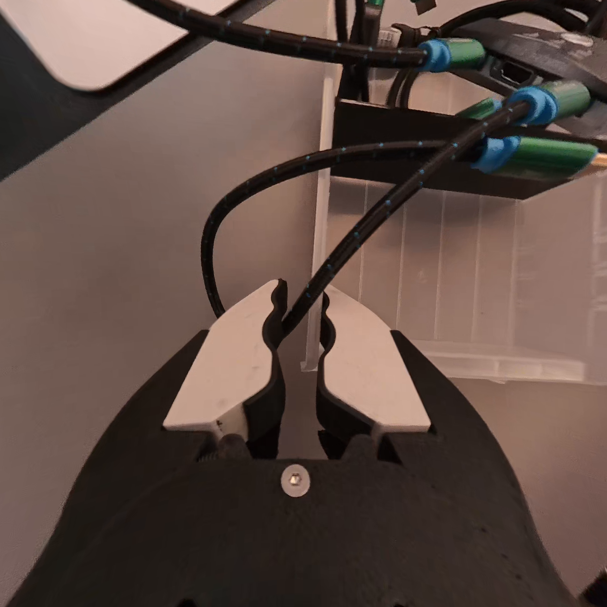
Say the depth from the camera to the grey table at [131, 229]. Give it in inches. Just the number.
7.7
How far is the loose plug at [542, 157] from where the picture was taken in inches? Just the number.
3.9
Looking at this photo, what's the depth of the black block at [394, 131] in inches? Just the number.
5.8
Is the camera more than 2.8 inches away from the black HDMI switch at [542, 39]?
Yes
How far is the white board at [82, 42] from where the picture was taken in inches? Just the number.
7.5
